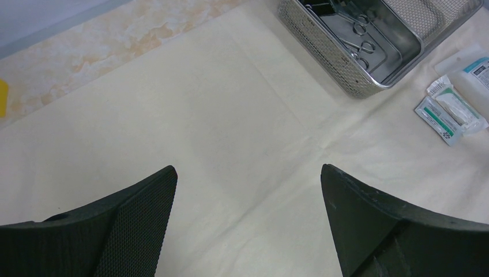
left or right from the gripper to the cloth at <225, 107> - Left.
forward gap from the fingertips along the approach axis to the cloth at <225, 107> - 8.4 in.
